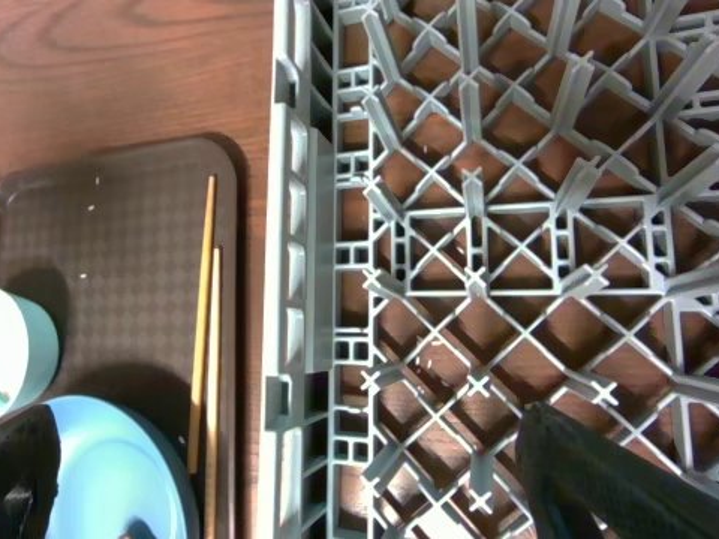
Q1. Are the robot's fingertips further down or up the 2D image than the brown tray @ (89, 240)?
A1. down

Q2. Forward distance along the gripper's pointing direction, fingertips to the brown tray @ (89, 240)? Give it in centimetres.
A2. 34.9cm

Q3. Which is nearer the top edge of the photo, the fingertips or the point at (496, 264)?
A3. the point at (496, 264)

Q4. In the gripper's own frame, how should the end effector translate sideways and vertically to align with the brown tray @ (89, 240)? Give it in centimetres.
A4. left: 19.2cm; down: 9.4cm

